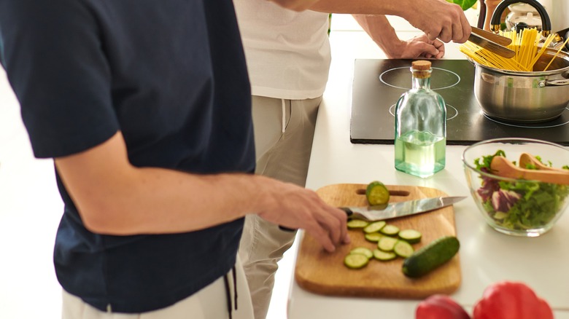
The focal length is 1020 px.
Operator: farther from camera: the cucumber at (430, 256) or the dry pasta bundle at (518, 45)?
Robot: The dry pasta bundle
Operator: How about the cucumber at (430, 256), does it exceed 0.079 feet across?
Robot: Yes
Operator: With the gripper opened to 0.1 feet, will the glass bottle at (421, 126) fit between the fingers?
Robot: No
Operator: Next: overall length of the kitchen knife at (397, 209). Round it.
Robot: Approximately 1 foot
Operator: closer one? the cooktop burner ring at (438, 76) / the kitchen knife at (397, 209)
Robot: The kitchen knife
